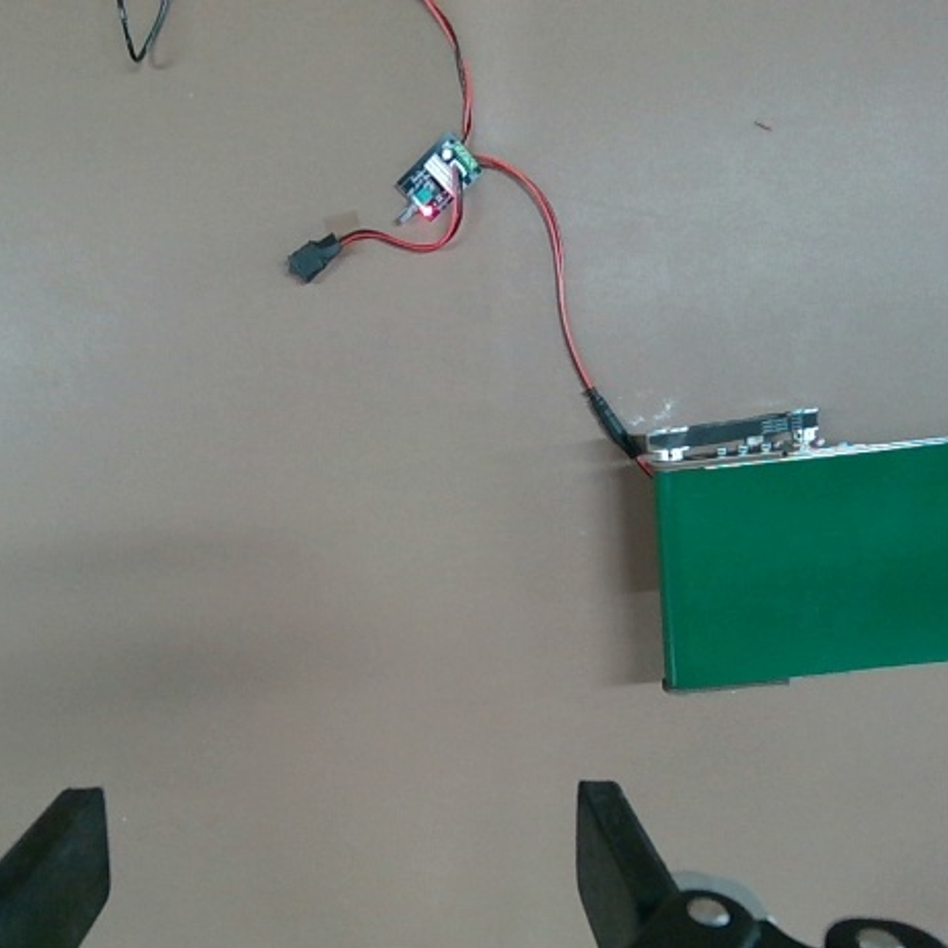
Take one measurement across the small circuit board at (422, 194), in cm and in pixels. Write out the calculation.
True size ~ 6.5 cm
Edges: (397, 220), (467, 150)
Size in the image = sqrt((467 - 397)**2 + (220 - 150)**2) = 99 px
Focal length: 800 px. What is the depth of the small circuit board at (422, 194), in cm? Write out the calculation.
Distance from the camera = focal length * true size / size in the image = 800 * 6.5 / 99 = 52.5 cm
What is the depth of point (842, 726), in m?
0.611
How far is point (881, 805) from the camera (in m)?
0.620
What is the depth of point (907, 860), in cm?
62.8
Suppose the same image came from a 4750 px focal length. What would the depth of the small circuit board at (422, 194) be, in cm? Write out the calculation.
Distance from the camera = focal length * true size / size in the image = 4750 * 6.5 / 99 = 311.9 cm
